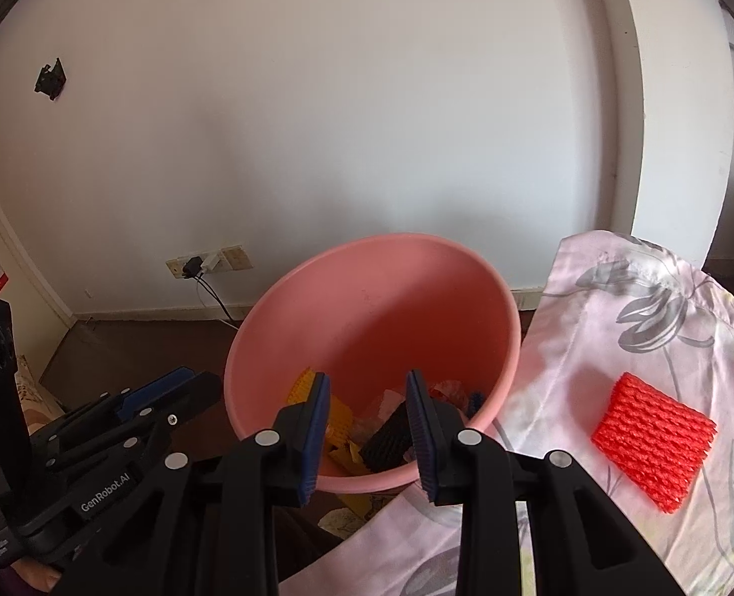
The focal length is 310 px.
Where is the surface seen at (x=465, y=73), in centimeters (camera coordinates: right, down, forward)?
(17.7, -40.6, 42.6)

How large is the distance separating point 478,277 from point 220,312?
45.49 inches

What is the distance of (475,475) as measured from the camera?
0.197ft

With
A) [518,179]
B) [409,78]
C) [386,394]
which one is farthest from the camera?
[518,179]

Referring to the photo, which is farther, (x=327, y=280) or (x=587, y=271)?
(x=327, y=280)

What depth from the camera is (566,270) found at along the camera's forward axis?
22.6cm

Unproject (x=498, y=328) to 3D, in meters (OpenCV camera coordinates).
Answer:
(0.091, 0.021, 0.199)

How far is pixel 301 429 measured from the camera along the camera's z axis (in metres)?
0.082

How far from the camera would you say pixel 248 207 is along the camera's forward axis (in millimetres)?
763

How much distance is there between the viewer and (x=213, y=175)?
2.313 feet

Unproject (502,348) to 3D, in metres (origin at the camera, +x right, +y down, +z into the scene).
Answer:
(0.085, 0.032, 0.178)

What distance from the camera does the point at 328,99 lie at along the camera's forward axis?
0.522 meters

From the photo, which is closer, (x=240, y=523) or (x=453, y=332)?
(x=240, y=523)

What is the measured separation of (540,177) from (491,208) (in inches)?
5.29

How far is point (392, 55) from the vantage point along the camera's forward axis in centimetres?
43.3

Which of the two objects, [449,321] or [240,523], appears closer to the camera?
[240,523]

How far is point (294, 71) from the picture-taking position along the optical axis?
483mm

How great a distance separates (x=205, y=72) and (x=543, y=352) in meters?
0.798

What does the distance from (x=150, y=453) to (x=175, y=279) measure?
1.234 m

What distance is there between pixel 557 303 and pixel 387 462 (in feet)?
0.694

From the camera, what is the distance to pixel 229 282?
1017 mm

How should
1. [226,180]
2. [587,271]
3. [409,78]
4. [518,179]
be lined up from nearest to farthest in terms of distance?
[587,271] → [409,78] → [518,179] → [226,180]

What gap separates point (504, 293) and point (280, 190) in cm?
65.5
